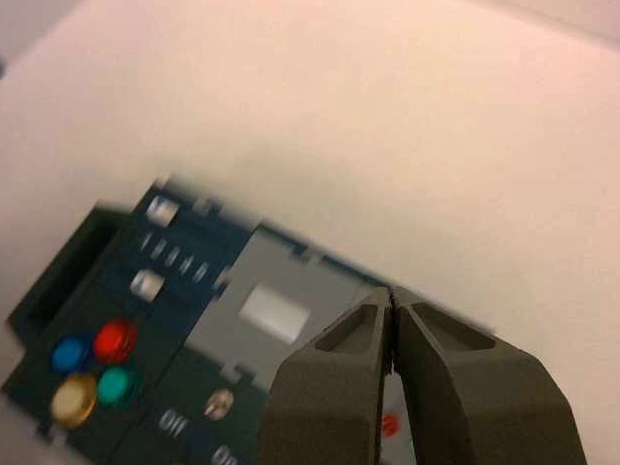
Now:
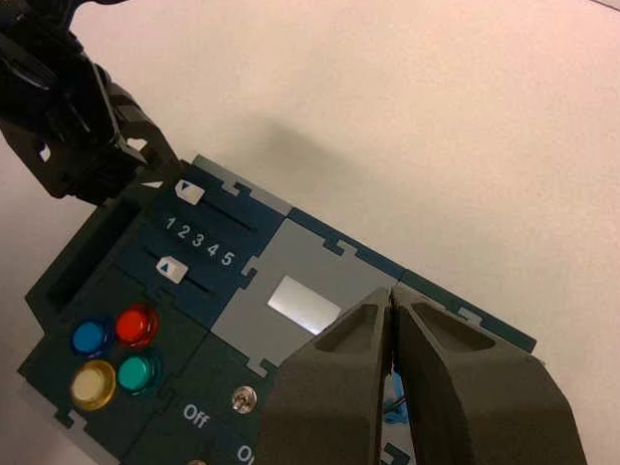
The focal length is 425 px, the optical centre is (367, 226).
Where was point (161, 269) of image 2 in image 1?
[138, 283]
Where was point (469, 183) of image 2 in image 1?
[436, 190]
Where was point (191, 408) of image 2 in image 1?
[168, 416]
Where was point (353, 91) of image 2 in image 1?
[324, 107]
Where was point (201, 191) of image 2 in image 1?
[176, 206]
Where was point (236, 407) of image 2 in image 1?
[208, 414]
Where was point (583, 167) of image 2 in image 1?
[543, 170]
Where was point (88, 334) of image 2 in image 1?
[67, 350]
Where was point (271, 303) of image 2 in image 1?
[244, 310]
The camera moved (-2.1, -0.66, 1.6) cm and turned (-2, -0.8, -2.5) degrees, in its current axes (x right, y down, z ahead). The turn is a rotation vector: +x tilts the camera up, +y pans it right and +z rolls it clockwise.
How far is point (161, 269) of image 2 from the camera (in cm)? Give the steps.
In image 1: (138, 283)
Lens distortion: small
With the camera's turn undone = (138, 283) rotated by (2, 0.8, 2.5) degrees = (144, 258)
Disparity in x = 144 − 161 = -17 px
Pixels from centre = 144 − 367 = -223 px
Depth = (focal length × move right − pixels from centre × move ahead) ÷ disparity = (425 × (-2.1) − (-223) × 1.6) ÷ (-17) = (-892.5 − (-356.8)) ÷ (-17) = -535.7 ÷ (-17) = 31.5 cm
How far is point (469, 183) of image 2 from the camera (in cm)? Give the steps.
In image 1: (436, 190)
Lens distortion: small
With the camera's turn undone = (436, 190) rotated by (2, 0.8, 2.5) degrees = (444, 178)
Disparity in x = 444 − 469 = -25 px
Pixels from centre = 444 − 367 = 77 px
Depth = (focal length × move right − pixels from centre × move ahead) ÷ disparity = (425 × (-2.1) − 77 × 1.6) ÷ (-25) = (-892.5 − 123.2) ÷ (-25) = -1015.7 ÷ (-25) = 40.6 cm
